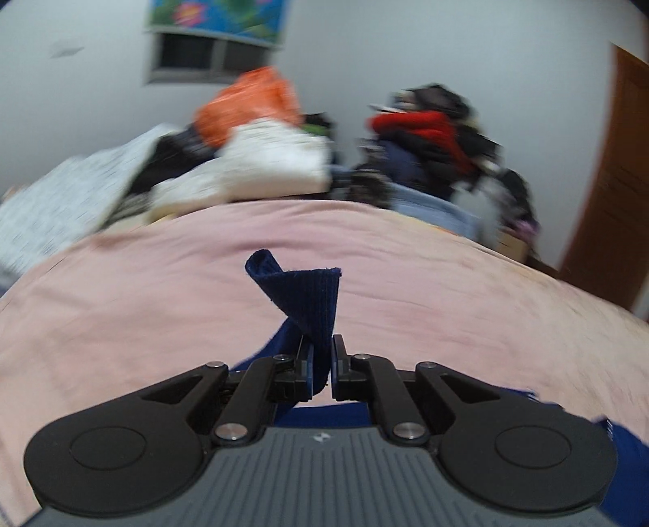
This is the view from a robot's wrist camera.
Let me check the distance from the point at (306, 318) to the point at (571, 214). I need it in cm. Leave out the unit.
257.5
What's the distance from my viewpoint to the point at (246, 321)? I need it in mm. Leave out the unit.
370
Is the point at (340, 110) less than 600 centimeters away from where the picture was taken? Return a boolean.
True
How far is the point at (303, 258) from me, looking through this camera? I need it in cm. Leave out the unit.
51.9
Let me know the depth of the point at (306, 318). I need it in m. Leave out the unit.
0.110
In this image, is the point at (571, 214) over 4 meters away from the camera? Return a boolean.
False
